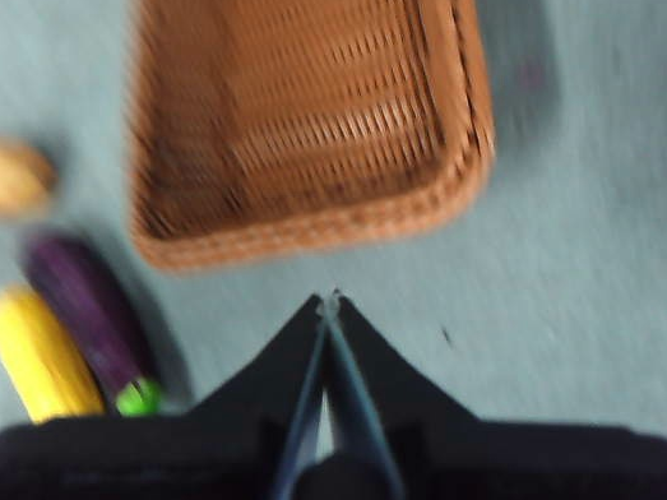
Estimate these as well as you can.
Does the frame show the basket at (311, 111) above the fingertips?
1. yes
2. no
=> 1
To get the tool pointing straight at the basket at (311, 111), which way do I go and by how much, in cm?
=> Left by 1.2 cm, up by 0.1 cm.
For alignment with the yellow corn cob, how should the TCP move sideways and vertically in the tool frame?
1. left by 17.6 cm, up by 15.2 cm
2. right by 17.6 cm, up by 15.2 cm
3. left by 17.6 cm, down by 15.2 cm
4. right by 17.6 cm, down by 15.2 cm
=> 3
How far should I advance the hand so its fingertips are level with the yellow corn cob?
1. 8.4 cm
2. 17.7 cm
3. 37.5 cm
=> 2
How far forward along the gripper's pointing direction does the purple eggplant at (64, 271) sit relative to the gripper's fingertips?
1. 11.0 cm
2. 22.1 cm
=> 2
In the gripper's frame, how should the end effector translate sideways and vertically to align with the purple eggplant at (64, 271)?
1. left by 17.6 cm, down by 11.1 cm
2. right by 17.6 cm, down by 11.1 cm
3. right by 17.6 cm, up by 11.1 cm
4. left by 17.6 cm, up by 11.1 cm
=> 1
